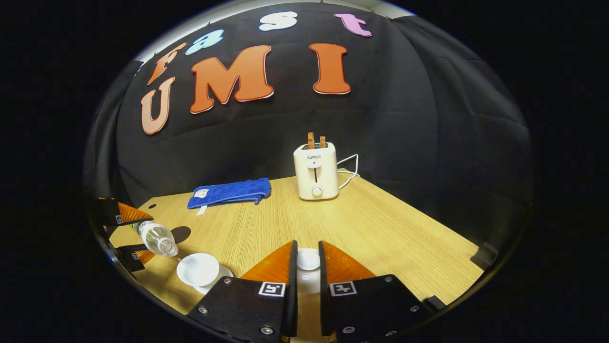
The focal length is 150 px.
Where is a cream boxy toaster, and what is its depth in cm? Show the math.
Location: (314, 160)
Edge pixels: (295, 173), (336, 169)
Apparent size = sqrt((336 - 295)^2 + (173 - 169)^2) = 41 px
Actual size ≈ 12.3 cm
Depth = focal length * actual size / apparent size = 150 * 12.3 / 41 = 45.0 cm
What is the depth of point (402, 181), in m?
0.598
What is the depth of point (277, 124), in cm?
61.1
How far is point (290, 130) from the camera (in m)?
0.631
